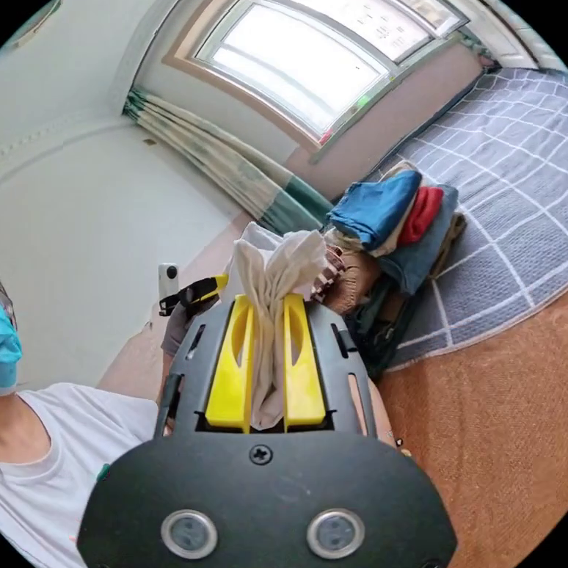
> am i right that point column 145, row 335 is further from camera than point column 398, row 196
yes
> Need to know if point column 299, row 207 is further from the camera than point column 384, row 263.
yes
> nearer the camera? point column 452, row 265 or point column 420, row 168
Point column 452, row 265 is closer to the camera.
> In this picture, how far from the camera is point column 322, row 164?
Close to 1998 millimetres.
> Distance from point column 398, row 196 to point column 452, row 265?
Estimated: 301 millimetres.
